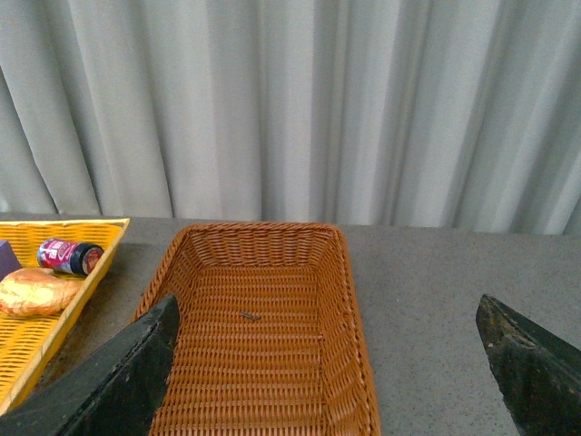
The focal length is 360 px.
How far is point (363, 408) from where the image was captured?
301 mm

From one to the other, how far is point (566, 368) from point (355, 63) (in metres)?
0.579

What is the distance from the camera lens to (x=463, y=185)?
2.198 ft

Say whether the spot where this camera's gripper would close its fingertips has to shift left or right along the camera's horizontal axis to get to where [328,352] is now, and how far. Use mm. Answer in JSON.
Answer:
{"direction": "right", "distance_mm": 33}

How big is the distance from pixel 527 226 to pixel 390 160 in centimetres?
30.4

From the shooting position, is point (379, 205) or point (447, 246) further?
point (379, 205)

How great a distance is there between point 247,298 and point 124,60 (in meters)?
0.396

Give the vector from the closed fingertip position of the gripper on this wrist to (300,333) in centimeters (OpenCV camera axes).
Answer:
(0.4, 11.1, 33.4)

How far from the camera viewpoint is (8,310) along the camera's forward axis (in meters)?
0.438

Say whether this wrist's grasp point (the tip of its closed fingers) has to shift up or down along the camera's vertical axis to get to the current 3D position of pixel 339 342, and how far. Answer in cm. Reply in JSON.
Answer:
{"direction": "down", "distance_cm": 10.6}

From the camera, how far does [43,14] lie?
531 millimetres

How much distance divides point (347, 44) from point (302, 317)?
1.377 feet

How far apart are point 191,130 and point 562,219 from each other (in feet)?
2.236

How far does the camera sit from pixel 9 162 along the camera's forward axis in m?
0.637

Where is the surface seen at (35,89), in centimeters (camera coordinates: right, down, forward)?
(-39.8, -20.7, 55.7)

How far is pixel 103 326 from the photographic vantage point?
1.501 ft

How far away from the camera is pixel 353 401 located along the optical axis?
322mm

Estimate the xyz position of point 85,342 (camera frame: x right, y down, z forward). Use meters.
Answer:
(-0.249, 0.146, 0.434)

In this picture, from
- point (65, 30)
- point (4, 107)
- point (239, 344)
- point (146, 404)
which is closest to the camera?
point (146, 404)

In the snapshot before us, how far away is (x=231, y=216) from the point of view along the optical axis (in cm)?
68.7

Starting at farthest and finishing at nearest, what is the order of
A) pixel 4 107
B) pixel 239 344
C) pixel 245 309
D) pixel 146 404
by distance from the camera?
pixel 4 107, pixel 245 309, pixel 239 344, pixel 146 404

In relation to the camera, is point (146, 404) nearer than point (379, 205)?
Yes

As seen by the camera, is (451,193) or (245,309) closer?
(245,309)

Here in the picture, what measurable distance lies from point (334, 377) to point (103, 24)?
551mm

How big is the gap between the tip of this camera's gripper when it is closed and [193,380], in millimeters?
329

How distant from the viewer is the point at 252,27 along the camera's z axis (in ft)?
1.759

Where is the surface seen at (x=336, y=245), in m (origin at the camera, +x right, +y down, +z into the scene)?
(0.063, 0.032, 0.505)
